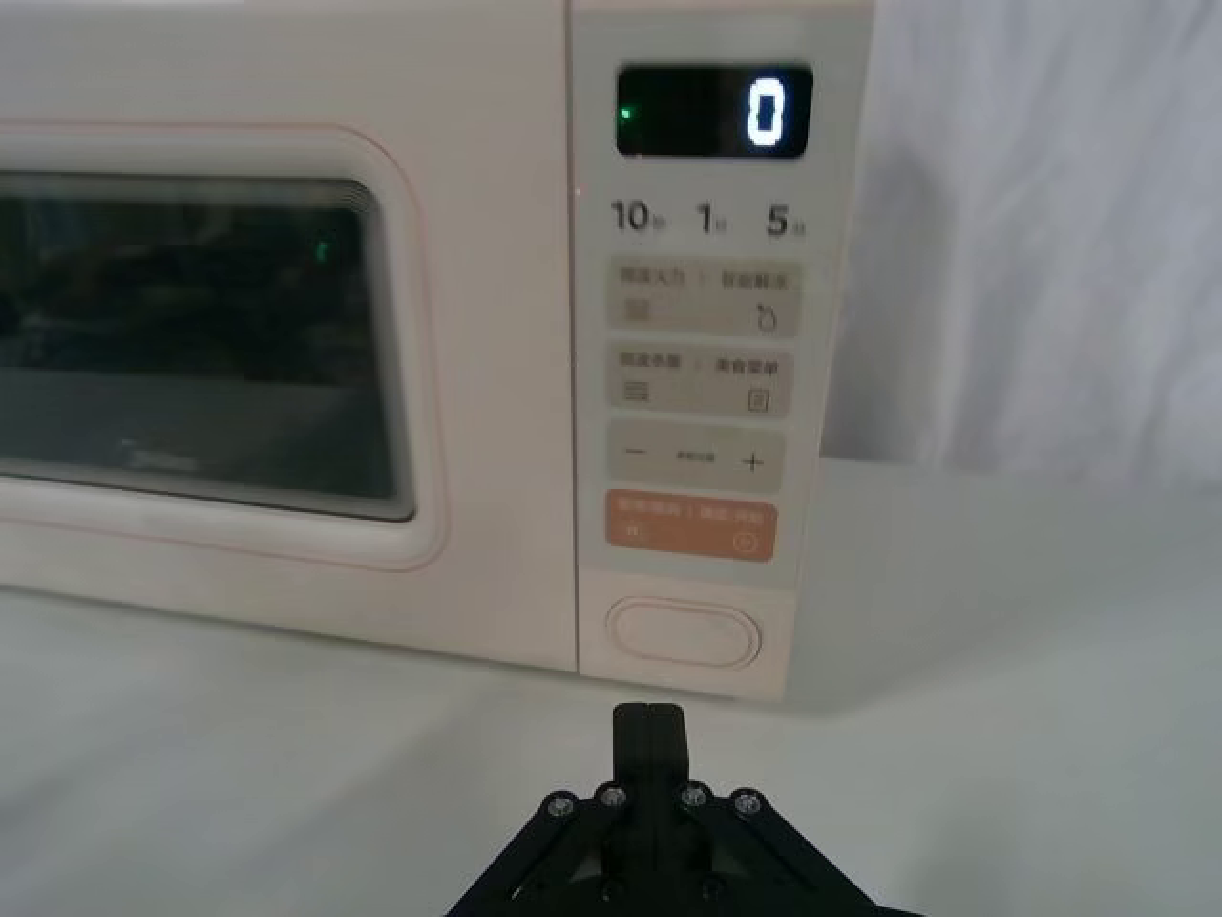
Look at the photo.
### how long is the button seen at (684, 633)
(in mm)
58 millimetres

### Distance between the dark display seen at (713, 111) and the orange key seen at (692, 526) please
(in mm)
130 millimetres

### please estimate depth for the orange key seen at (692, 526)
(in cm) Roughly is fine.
26 centimetres

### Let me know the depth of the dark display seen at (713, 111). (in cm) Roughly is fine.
20 centimetres

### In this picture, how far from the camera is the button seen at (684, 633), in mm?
281 millimetres

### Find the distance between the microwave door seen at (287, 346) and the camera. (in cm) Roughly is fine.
27 centimetres

